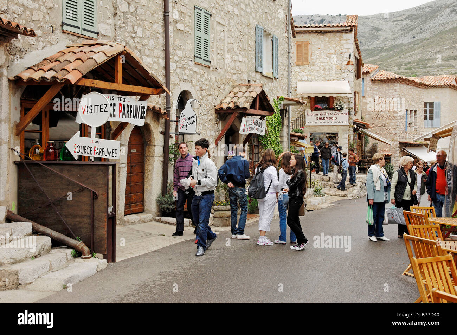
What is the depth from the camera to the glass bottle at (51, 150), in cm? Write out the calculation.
Edges: (50, 140), (50, 160)
True span across the line of sight ≈ 34.0 cm
Span in the image = 160 − 140 = 20 px
Focal length ≈ 410 px
Distance = focal length × true span ÷ span in the image = 410 × 34.0 ÷ 20 = 697.0 cm
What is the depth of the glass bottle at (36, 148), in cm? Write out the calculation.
Edges: (36, 139), (36, 160)
True span across the line of sight ≈ 35.3 cm
Span in the image = 160 − 139 = 21 px
Distance = focal length × true span ÷ span in the image = 410 × 35.3 ÷ 21 = 689.2 cm
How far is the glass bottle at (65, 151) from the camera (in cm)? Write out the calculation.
Edges: (64, 142), (73, 160)
True span across the line of sight ≈ 33.7 cm
Span in the image = √((73 − 64)² + (160 − 142)²) = 20 px
Distance = focal length × true span ÷ span in the image = 410 × 33.7 ÷ 20 = 690.9 cm
